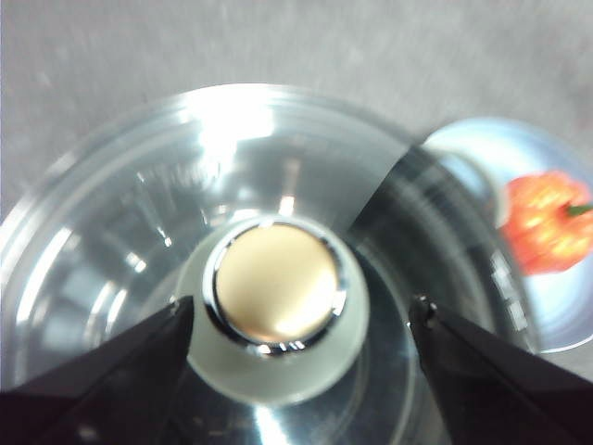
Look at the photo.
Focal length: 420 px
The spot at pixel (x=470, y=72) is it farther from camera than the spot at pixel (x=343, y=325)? yes
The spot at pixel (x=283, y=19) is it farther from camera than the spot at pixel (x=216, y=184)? yes
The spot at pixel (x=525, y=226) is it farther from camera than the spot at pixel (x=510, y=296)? yes
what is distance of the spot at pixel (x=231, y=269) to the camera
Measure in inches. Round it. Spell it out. five inches
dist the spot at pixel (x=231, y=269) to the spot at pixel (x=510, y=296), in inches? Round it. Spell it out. six inches
